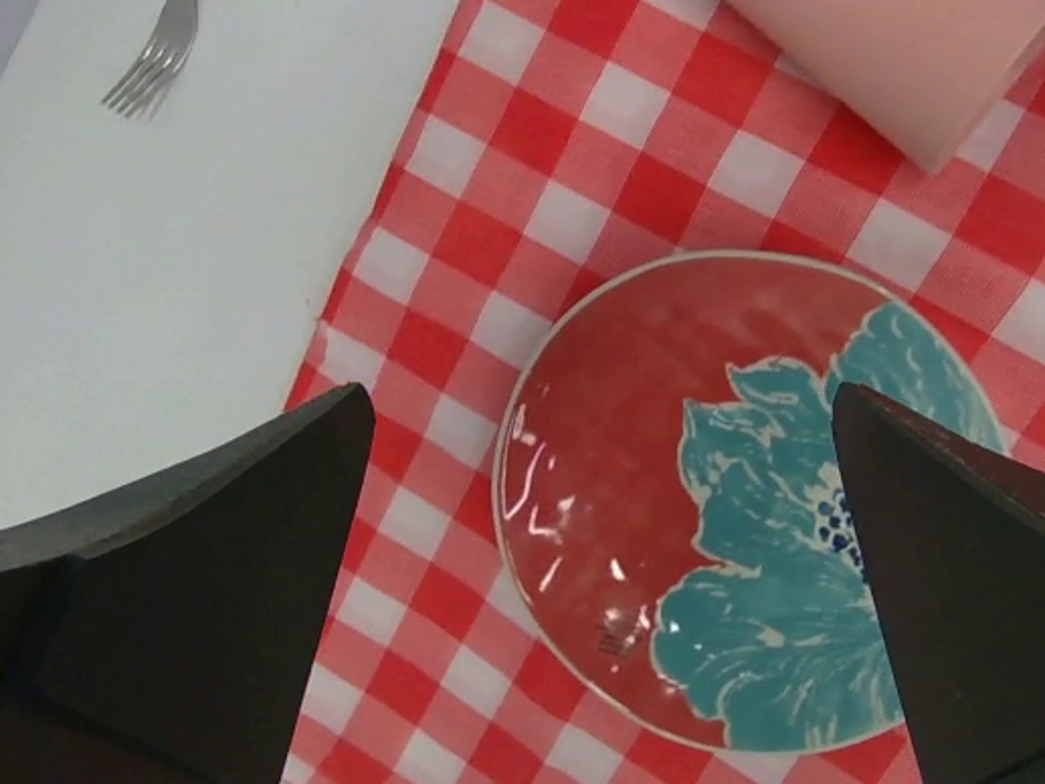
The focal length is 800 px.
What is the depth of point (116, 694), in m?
0.074
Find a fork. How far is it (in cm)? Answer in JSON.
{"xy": [146, 81], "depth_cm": 42.0}
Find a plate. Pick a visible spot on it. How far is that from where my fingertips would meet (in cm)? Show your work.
Where the fingertips would meet: at (597, 403), depth ≈ 14.9 cm
Plate: at (680, 546), depth ≈ 35.5 cm
Ahead = object depth − fingertip depth = 35.5 − 14.9 = 20.6 cm
Right of the fingertips ≈ 3.5 cm
Down from the fingertips ≈ 8.8 cm
Straight-line distance = √(ahead² + right² + down²) = √(20.6² + 3.5² + 8.8²) = 22.7 cm
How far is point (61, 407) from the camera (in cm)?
45.6
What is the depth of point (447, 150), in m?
0.365
